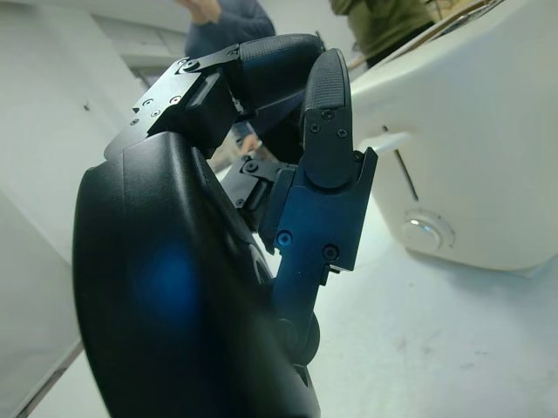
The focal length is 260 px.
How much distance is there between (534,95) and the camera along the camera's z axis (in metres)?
0.140

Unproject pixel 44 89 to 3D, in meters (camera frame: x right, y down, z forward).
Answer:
(-1.589, -0.788, 1.772)

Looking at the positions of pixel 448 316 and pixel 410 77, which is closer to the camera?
pixel 410 77

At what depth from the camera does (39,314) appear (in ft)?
4.149

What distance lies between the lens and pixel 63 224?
1567 millimetres

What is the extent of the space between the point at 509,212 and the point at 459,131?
6.3cm

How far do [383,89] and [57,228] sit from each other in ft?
6.347

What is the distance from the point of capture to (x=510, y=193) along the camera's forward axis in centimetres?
15.7

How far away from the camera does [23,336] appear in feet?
3.879

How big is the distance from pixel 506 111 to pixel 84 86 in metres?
2.667

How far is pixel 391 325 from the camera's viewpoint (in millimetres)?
211

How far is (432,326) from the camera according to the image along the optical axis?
0.193 meters

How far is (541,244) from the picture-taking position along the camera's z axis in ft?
0.551

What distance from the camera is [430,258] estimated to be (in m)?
0.243

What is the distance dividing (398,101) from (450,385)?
180 millimetres

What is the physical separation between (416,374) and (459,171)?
138mm

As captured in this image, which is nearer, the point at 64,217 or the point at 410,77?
the point at 410,77

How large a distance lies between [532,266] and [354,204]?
204 millimetres

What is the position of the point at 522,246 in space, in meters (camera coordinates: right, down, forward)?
(0.168, 0.030, 0.170)

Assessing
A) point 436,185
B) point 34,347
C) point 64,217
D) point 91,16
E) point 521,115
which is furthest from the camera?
point 91,16

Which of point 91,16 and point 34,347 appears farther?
point 91,16

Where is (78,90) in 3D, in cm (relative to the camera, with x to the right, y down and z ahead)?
(-151.2, -87.4, 200.0)

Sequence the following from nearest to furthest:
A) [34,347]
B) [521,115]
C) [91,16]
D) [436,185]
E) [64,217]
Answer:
1. [521,115]
2. [436,185]
3. [34,347]
4. [64,217]
5. [91,16]
